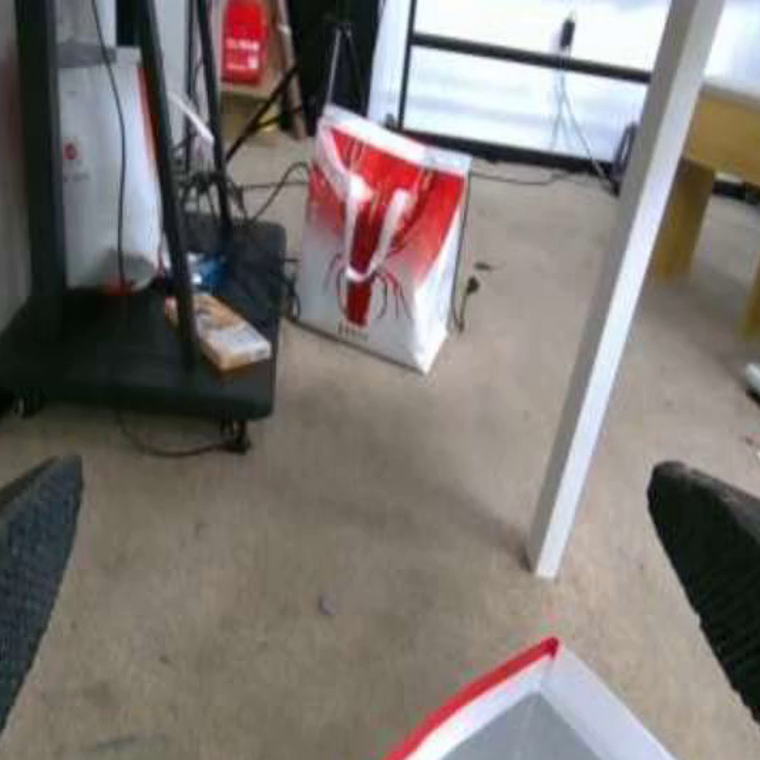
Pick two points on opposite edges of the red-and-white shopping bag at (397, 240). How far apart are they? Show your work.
Real span ≈ 28.5 cm
Opposite edges: (305, 228), (457, 249)
Apparent span = √((457 - 305)² + (249 - 228)²) = 153 px
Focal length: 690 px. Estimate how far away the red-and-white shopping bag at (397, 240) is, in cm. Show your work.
Depth = focal length × real span / apparent span = 690 × 28.5 / 153 = 128.5 cm
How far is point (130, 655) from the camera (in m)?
0.73
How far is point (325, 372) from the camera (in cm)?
125.2
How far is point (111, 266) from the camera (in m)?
1.09
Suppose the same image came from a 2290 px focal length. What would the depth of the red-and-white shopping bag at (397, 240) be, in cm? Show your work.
Depth = focal length × real span / apparent span = 2290 × 28.5 / 153 = 426.6 cm
